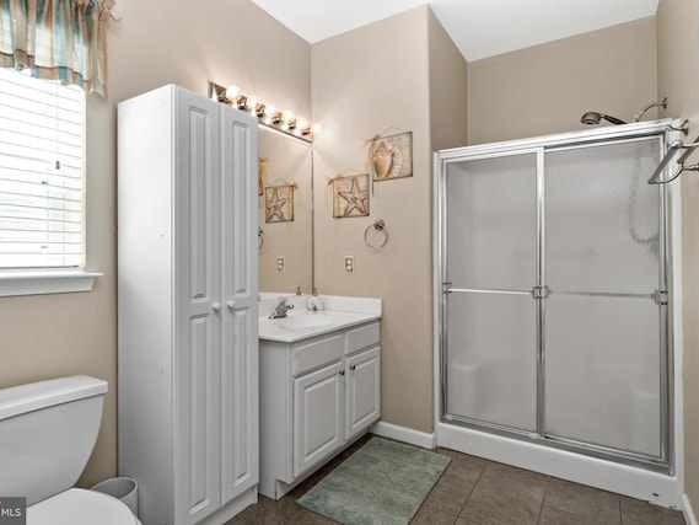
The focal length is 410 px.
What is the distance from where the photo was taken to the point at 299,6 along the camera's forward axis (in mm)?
2616

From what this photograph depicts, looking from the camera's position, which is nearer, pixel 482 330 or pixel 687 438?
pixel 687 438

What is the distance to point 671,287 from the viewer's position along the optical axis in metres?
2.10

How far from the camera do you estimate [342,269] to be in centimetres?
295

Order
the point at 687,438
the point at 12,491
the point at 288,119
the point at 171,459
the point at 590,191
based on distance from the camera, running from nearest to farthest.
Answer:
the point at 12,491 → the point at 171,459 → the point at 687,438 → the point at 590,191 → the point at 288,119

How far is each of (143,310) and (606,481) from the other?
96.3 inches

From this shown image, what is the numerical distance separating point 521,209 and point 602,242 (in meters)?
0.46

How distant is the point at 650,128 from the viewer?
214cm

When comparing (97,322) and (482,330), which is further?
(482,330)

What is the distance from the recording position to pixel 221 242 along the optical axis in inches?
69.6

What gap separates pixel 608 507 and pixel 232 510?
5.94ft

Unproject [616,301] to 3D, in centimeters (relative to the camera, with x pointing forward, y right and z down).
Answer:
(225, 141, 21)

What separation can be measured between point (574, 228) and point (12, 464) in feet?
8.79

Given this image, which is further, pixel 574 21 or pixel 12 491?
pixel 574 21

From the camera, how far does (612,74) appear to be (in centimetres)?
292

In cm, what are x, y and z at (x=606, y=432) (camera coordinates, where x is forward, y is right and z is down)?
(227, 137, 91)

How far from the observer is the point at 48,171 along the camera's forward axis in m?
1.60

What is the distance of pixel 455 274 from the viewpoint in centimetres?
269

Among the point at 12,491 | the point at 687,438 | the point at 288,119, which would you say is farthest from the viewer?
the point at 288,119

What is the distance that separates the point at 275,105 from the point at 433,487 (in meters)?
2.47

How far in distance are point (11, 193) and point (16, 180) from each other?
5 cm

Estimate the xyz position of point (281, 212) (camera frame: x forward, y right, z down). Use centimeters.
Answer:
(278, -46, -34)

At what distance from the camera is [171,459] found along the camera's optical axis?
159cm
